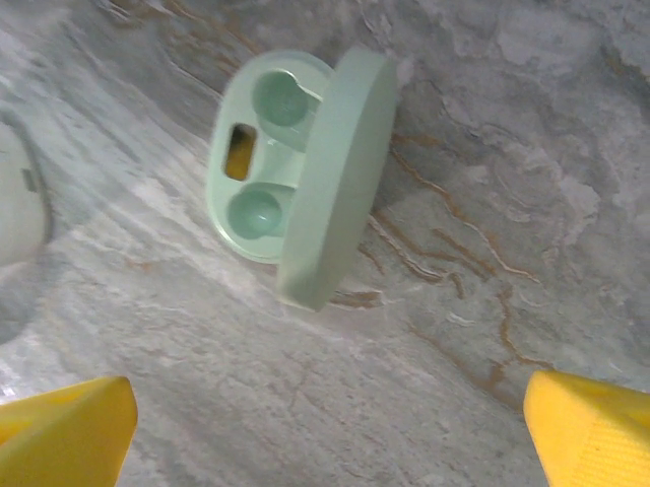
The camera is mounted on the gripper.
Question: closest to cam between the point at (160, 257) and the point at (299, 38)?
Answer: Pretty sure it's the point at (299, 38).

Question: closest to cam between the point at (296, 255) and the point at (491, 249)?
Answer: Pretty sure it's the point at (296, 255).

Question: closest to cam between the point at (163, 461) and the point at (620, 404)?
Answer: Pretty sure it's the point at (620, 404).

